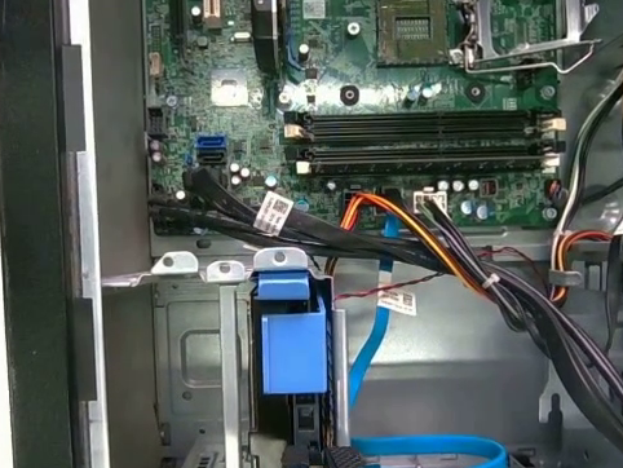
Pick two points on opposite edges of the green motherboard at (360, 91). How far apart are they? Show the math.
True size ≈ 24.3 cm
Endpoints: (147, 91), (556, 91)
Apparent size = 556 − 147 = 409 px
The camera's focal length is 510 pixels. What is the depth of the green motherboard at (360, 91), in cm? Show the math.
Distance = focal length × true size / apparent size = 510 × 24.3 / 409 = 30.3 cm
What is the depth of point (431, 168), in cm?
29.1
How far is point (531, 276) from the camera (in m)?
0.317
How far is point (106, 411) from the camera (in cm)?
16.0
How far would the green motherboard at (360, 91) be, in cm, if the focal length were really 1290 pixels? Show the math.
Distance = focal length × true size / apparent size = 1290 × 24.3 / 409 = 76.6 cm
